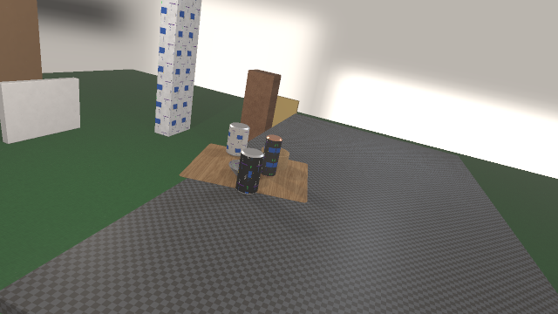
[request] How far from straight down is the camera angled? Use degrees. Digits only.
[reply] 70
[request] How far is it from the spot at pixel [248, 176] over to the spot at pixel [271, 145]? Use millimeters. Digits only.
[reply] 164
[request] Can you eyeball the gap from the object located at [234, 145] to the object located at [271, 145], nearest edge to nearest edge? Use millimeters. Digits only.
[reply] 129
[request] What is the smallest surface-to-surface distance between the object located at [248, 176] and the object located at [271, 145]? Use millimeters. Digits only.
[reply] 91
